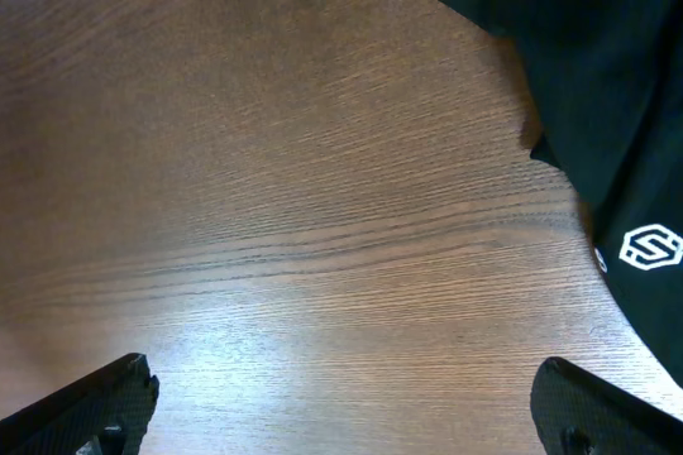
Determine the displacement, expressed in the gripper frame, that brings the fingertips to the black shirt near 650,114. right 11.5 cm, up 4.6 cm, forward 8.5 cm
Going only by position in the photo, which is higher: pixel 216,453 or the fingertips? the fingertips
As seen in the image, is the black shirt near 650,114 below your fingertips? no
